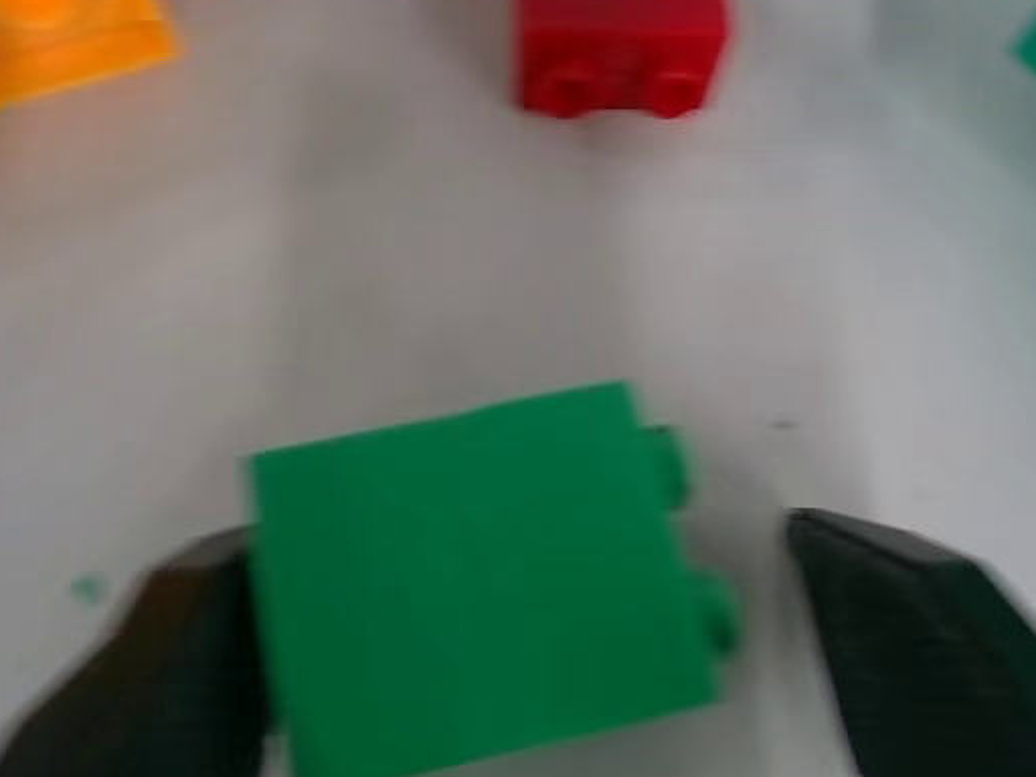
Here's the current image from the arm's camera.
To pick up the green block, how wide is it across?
I'd estimate 0.044 m.

